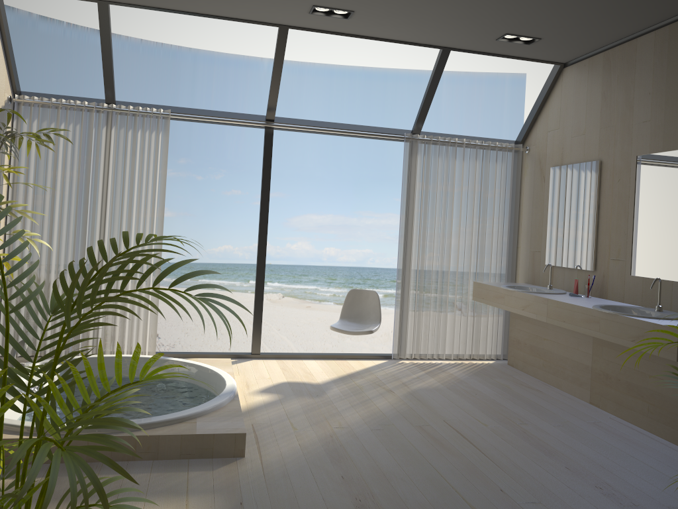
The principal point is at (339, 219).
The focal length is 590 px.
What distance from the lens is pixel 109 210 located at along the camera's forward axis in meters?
4.85

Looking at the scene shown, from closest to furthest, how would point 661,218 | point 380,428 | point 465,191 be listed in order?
point 380,428, point 661,218, point 465,191

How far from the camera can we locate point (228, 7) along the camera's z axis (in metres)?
4.27

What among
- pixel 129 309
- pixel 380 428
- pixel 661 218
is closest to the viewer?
pixel 129 309

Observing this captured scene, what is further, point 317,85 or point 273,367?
point 317,85

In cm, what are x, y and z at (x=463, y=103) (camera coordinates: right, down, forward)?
(333, -310, 1563)

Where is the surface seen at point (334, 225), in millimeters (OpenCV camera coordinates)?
(-115, 152, 15663)

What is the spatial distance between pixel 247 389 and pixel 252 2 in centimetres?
276

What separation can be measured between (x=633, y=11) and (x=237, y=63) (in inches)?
495

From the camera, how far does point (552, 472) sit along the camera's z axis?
3.04 metres

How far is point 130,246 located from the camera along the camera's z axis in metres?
4.82

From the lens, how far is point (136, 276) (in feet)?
15.9

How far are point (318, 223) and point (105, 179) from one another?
10911 millimetres

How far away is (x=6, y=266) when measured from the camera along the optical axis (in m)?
2.73

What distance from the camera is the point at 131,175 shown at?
4.86 metres

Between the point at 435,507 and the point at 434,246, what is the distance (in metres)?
3.11

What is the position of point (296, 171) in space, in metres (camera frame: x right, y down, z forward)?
(-1.12, -1.27, 15.59)

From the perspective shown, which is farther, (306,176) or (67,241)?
(306,176)

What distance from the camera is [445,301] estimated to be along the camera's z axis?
549cm

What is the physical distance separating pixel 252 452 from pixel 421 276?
9.03 feet

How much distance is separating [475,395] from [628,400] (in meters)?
1.04

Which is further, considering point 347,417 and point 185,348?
point 185,348

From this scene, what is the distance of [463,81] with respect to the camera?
15652mm
